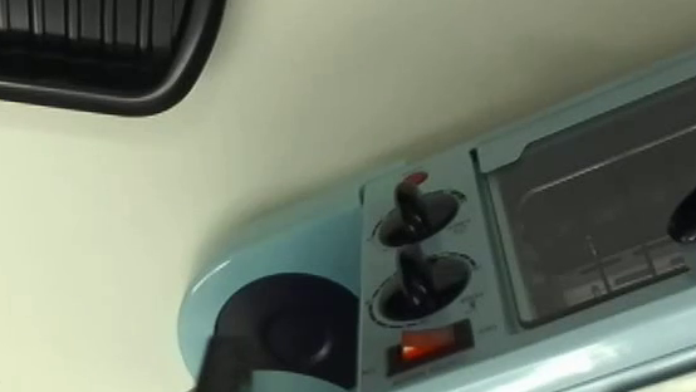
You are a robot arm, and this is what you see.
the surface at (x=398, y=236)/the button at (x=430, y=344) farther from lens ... surface at (x=398, y=236)
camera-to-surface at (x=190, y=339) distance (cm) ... 48.8
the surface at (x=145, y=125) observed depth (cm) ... 46.9
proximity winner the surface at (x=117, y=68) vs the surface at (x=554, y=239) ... surface at (x=554, y=239)
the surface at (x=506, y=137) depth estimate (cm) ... 43.0
